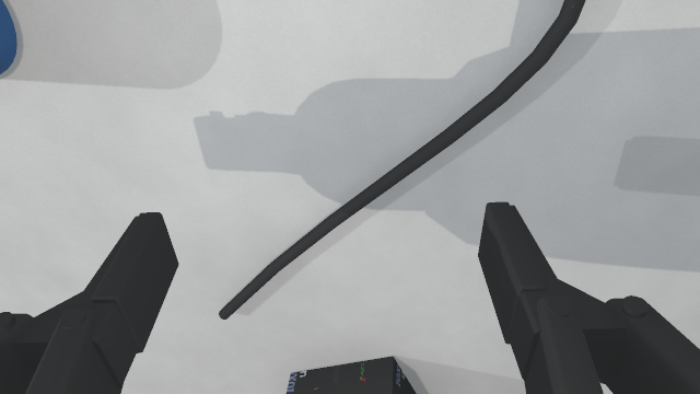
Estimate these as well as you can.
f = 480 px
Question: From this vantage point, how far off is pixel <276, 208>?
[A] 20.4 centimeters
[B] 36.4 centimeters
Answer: [A]

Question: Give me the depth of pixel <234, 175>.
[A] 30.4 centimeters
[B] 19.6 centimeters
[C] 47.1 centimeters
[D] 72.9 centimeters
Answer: [B]

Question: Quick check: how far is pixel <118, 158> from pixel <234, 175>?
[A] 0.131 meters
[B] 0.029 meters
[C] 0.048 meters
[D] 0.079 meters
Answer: [C]

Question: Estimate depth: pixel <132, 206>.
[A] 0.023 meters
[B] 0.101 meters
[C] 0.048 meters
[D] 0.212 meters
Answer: [D]

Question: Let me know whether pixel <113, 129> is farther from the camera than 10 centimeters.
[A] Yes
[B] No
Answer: [A]

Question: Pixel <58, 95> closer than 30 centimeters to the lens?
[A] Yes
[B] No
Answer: [A]

